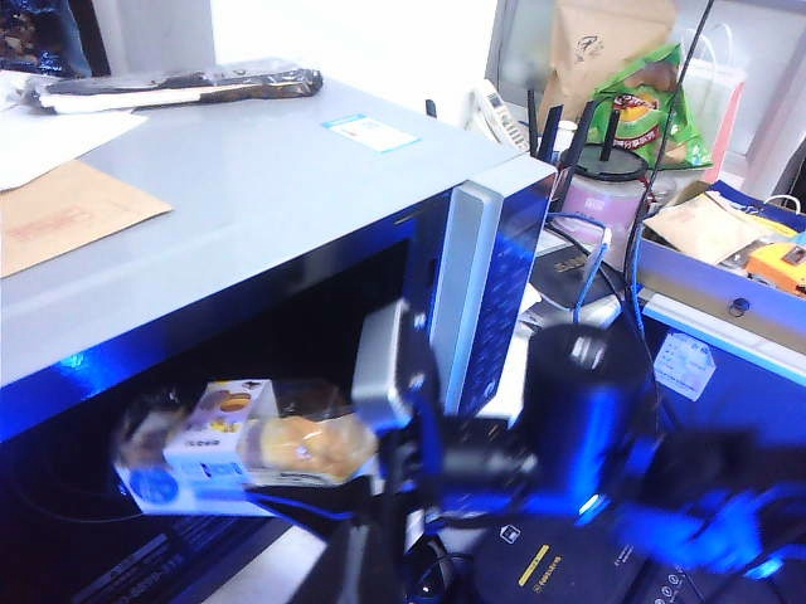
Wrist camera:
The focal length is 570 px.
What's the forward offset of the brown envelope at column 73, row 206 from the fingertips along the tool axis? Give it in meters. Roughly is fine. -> 0.21 meters
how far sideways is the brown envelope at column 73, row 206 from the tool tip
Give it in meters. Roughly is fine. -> Left by 0.16 meters
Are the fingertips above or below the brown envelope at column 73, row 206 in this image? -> Below
